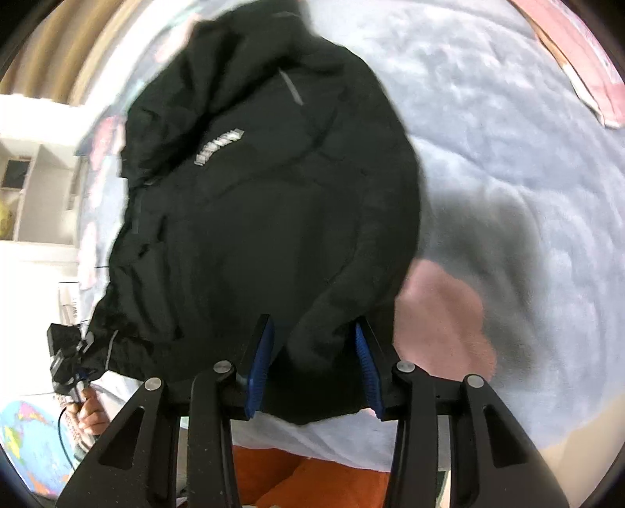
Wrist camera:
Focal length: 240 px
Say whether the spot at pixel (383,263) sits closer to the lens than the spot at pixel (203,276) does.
Yes.
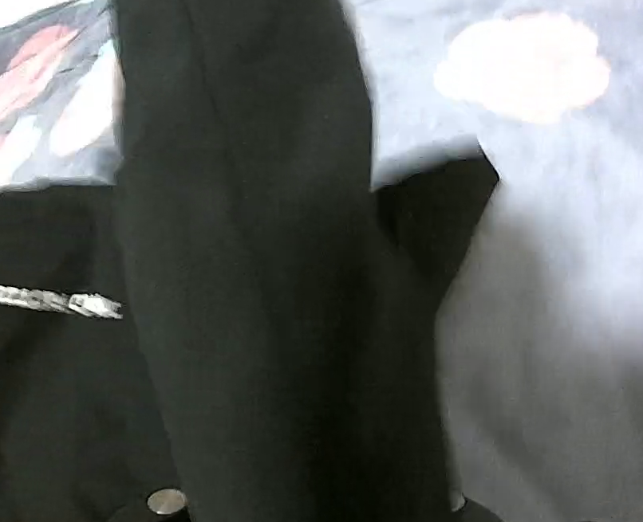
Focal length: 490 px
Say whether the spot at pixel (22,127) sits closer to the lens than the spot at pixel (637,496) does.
No.
